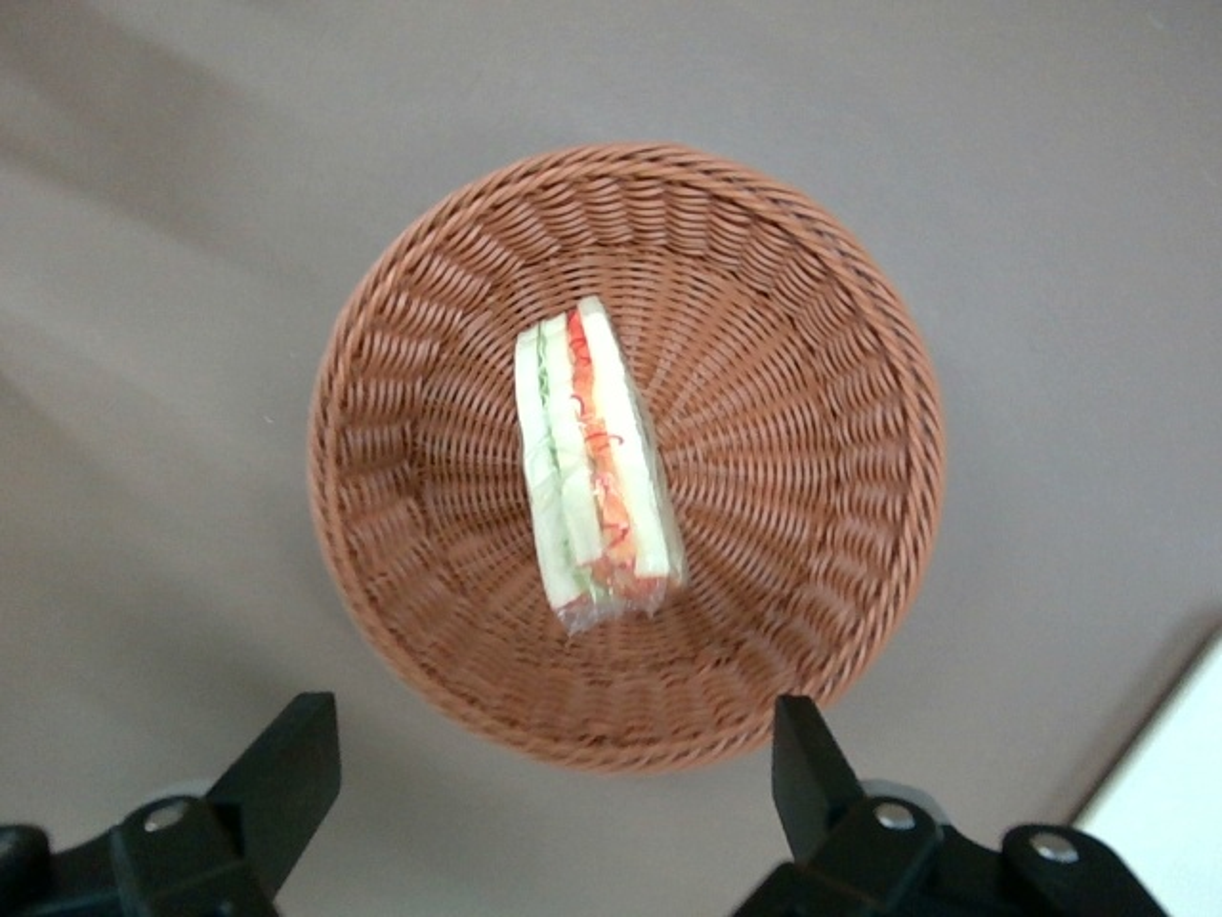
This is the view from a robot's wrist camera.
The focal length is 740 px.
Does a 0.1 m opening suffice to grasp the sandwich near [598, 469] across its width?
Yes

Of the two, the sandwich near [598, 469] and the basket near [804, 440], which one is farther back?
The basket

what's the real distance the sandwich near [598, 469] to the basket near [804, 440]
0.130 m

